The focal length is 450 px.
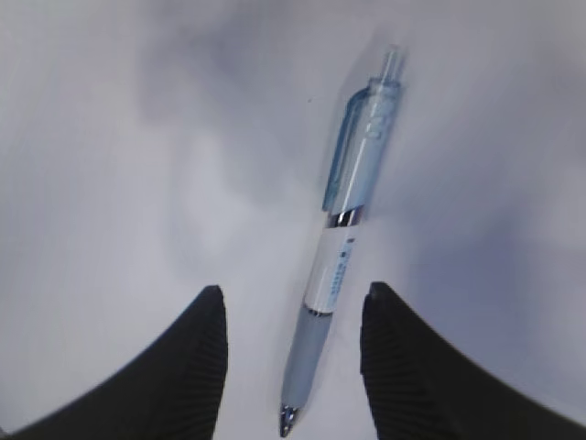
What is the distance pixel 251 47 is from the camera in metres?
0.165

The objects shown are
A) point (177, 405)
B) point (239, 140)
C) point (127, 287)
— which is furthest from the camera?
point (127, 287)

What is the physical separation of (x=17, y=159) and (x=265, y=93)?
112 mm

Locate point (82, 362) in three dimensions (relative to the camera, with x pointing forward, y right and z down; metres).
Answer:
(0.203, -0.095, 0.072)

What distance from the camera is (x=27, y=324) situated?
0.206 metres

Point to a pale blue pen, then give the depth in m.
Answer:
(341, 247), 0.160 m

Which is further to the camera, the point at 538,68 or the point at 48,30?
the point at 48,30

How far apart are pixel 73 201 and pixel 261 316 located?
0.093 meters

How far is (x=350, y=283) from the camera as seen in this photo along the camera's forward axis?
0.567 feet

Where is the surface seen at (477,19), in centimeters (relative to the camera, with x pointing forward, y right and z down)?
(14.9, 6.0, -6.0)

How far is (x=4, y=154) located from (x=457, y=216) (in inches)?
7.37

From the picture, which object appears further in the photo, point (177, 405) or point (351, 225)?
point (351, 225)

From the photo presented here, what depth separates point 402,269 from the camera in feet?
0.551

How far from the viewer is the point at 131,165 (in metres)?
0.183

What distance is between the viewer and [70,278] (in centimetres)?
19.7

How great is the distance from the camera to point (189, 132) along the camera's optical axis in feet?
0.575

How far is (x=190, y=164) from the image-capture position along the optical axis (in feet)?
0.581

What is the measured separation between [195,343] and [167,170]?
0.105 meters
